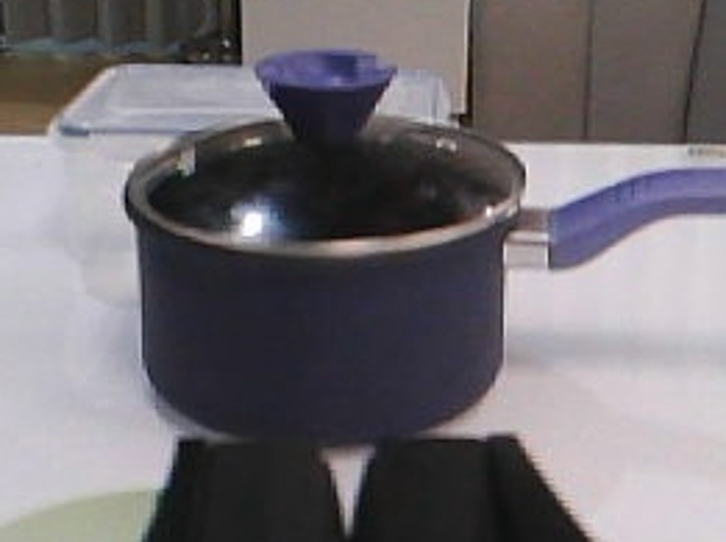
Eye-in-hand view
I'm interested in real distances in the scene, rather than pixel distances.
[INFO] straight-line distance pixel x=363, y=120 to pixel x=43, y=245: 24.6 cm
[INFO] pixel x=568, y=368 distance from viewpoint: 62.1 cm
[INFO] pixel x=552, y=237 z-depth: 58.3 cm
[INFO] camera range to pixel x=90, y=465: 54.3 cm
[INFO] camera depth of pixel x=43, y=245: 74.7 cm
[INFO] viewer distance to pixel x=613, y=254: 74.1 cm
